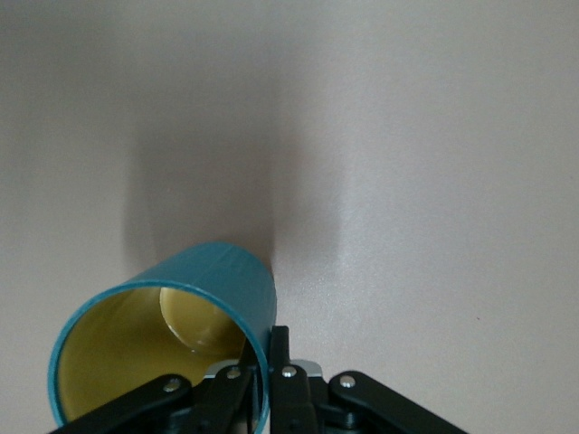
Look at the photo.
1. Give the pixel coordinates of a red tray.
There isn't a red tray in this view.
2. What's the camera depth reading for the cup near x=167, y=339? In m, please.
0.199 meters
3. Can you tell how far the spot at pixel x=480, y=344 is from the camera? In m, please.
0.229 meters
